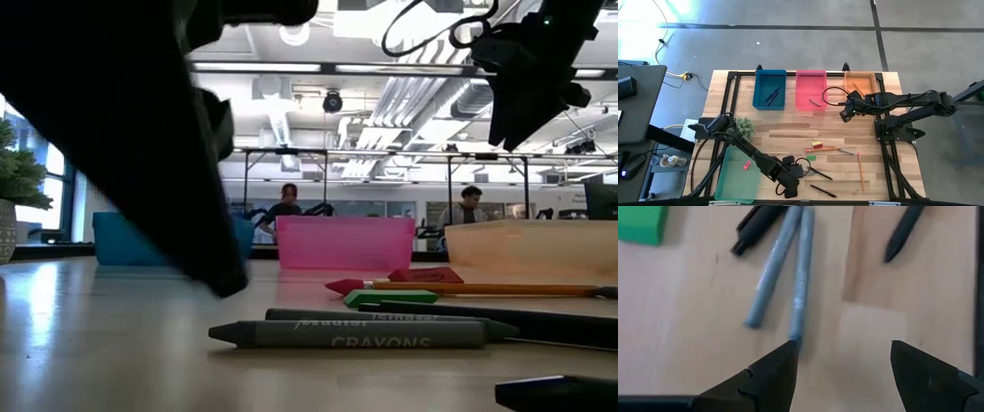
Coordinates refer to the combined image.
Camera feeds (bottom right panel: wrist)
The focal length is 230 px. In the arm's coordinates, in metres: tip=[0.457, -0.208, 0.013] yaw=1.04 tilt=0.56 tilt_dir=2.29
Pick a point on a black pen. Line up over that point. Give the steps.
Black pen: pixel (767, 215)
Spot straight below the gripper: (838, 352)
Offset right in the image ≈ -0.043 m
Offset up in the image ≈ 0.075 m
Image right, in the arm's axes = (cos(yaw), sin(yaw)) = (cos(1.04), sin(1.04)) = (0.506, 0.862)
Image up, in the arm's axes = (-sin(yaw), cos(yaw)) = (-0.862, 0.506)
Move = offset right × image right + offset up × image up = -0.043 × (0.506, 0.862) + 0.075 × (-0.862, 0.506) = (-0.086, 0.001) m
New position = tip + move = (0.457, -0.208) + (-0.086, 0.001) = (0.371, -0.207) m
Distance to move = √((-0.086)² + 0.001²) = 0.086 m
Lined up before moving (within 0.02 m)? 0.086 ≥ 0.02, so no
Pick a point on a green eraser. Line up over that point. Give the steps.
Green eraser: pixel (644, 213)
Spot straight below the gripper: (838, 352)
Offset right in the image ≈ -0.104 m
Offset up in the image ≈ 0.069 m
Image right, in the arm's axes = (cos(yaw), sin(yaw)) = (cos(1.04), sin(1.04)) = (0.506, 0.862)
Image up, in the arm's axes = (-sin(yaw), cos(yaw)) = (-0.862, 0.506)
Move = offset right × image right + offset up × image up = -0.104 × (0.506, 0.862) + 0.069 × (-0.862, 0.506) = (-0.112, -0.055) m
New position = tip + move = (0.457, -0.208) + (-0.112, -0.055) = (0.345, -0.263) m
Distance to move = √((-0.112)² + (-0.055)²) = 0.125 m
Lined up before moving (within 0.02 m)? 0.125 ≥ 0.02, so no
